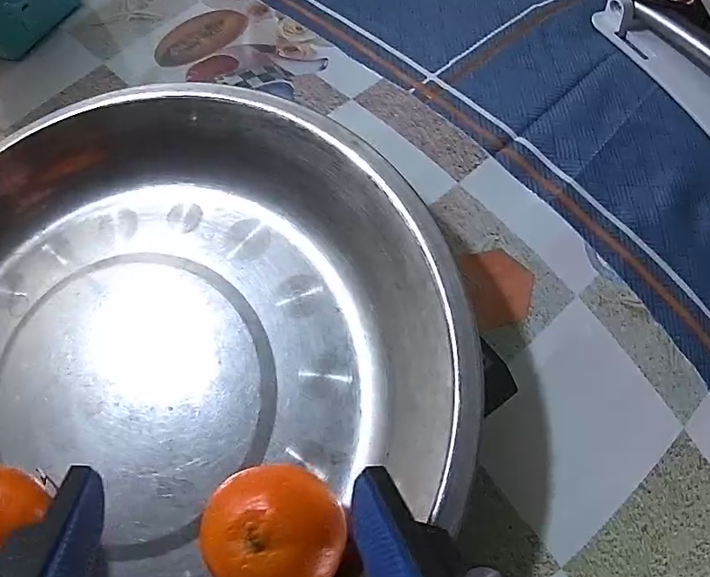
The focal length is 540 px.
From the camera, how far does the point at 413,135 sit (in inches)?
8.52

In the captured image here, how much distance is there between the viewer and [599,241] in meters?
0.193

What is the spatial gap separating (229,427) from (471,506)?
0.083 m

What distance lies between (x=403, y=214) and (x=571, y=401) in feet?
0.272

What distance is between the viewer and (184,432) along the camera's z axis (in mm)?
167

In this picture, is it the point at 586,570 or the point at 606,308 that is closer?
the point at 586,570

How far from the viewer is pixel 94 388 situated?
173 mm

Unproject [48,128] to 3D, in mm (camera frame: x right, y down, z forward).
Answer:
(-123, -70, 188)

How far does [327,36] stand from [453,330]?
0.573ft

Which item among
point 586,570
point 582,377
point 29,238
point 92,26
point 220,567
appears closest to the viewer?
point 220,567

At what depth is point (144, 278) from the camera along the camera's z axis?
19.2 cm

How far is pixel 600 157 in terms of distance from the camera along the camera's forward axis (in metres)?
0.212

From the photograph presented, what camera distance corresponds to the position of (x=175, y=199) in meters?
0.204

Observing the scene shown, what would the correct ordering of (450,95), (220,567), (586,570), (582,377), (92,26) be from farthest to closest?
(92,26), (450,95), (582,377), (586,570), (220,567)

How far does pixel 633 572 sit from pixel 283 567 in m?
0.118

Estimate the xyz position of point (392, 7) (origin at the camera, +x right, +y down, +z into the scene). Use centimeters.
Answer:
(2.8, -14.9, 25.9)

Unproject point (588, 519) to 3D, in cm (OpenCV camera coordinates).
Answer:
(8.0, 7.0, 15.1)

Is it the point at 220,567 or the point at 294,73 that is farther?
the point at 294,73

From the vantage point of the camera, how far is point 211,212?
0.662 feet

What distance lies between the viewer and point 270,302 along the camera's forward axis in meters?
0.186

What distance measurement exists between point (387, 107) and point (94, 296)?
5.75 inches

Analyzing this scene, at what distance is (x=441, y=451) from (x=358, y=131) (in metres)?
0.137

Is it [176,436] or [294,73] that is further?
[294,73]
